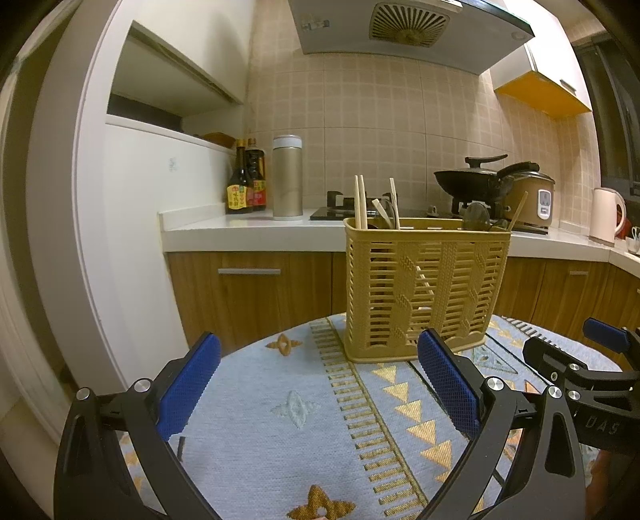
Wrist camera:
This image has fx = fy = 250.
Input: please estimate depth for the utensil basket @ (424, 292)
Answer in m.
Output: 0.224 m
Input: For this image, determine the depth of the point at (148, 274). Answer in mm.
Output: 451 mm
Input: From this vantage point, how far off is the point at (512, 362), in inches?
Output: 8.3 in
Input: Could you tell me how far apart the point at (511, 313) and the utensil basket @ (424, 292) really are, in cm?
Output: 52.0 cm
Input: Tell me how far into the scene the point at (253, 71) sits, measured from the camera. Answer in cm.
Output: 86.0 cm
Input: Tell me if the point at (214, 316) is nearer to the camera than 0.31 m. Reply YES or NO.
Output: NO
